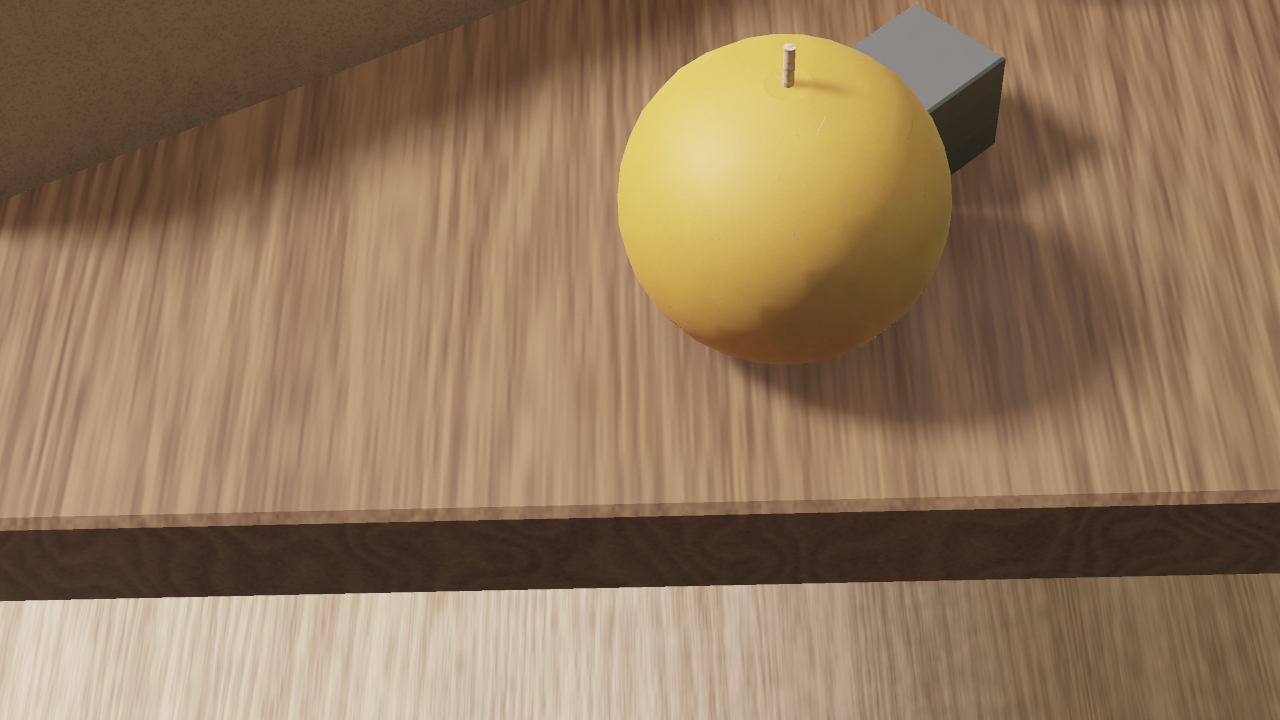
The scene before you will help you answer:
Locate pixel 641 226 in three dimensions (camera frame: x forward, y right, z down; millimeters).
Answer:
(476, 0, -28)

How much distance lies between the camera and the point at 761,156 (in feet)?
1.505

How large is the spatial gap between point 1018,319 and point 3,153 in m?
0.245

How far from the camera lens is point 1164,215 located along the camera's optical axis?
0.534m

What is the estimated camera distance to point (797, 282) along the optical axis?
46.2 centimetres

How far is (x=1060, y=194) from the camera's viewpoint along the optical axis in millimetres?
540

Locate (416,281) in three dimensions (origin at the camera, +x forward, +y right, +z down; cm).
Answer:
(52.5, -5.3, -1.8)

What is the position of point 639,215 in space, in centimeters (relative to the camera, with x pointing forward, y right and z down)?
(47.6, 0.0, -3.1)

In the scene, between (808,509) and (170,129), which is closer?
(808,509)

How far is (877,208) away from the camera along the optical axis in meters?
0.461

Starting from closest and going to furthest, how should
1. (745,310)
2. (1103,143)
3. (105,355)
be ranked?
(745,310) → (105,355) → (1103,143)

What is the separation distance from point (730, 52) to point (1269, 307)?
0.141 m

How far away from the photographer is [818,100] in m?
0.464

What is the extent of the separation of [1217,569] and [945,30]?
0.143 m

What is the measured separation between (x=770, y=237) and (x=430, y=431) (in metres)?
0.092

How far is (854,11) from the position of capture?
586 millimetres

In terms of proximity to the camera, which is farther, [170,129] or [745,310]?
[170,129]

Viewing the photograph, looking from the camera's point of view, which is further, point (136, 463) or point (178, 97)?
point (178, 97)

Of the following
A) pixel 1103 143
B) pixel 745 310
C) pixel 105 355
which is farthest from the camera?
pixel 1103 143

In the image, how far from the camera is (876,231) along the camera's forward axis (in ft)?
1.515

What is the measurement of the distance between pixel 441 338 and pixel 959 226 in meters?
0.126

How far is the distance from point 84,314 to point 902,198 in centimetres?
19.4

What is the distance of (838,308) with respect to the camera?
46.7cm
